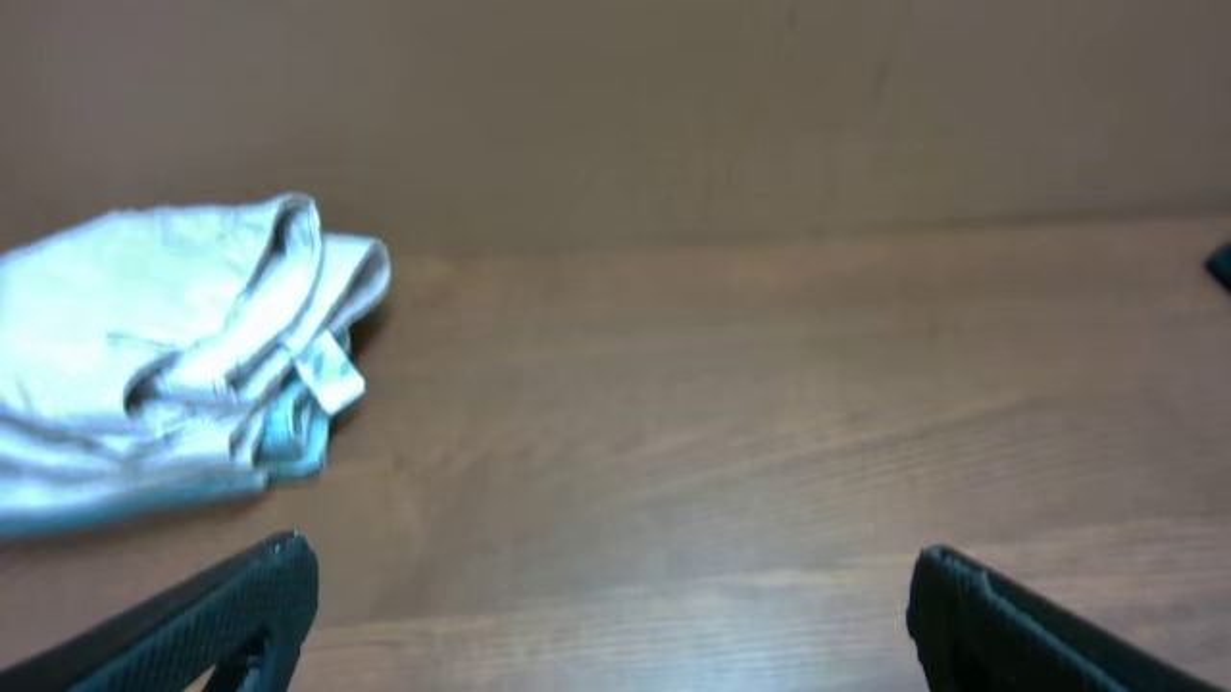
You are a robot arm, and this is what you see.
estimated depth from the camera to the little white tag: 44.6 centimetres
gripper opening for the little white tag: 3.4 centimetres
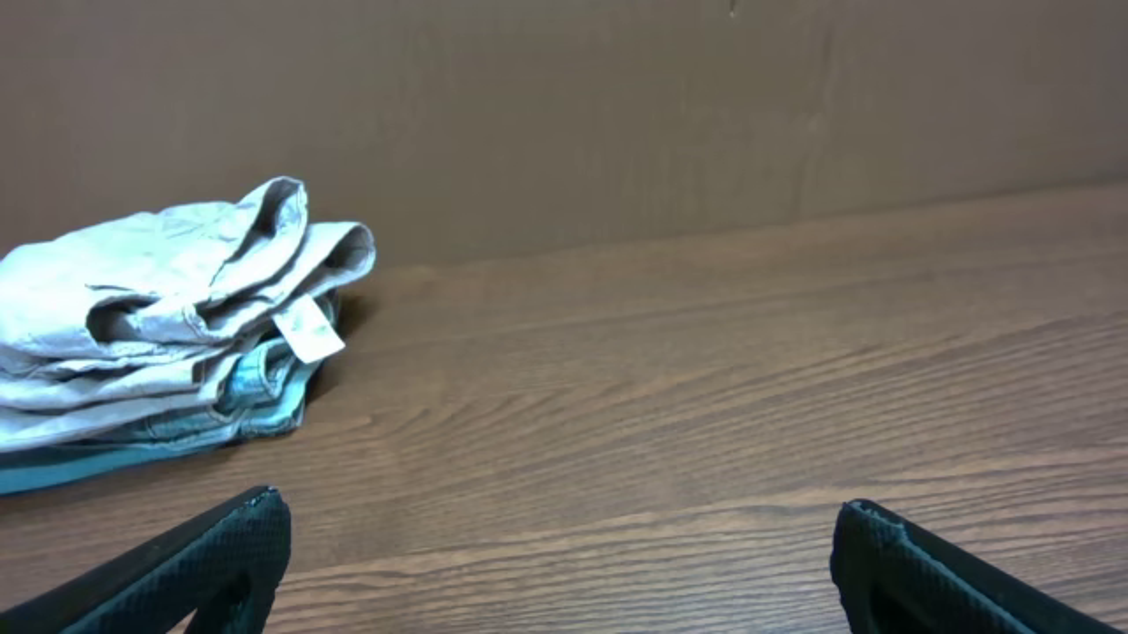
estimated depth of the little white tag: 40.4 centimetres
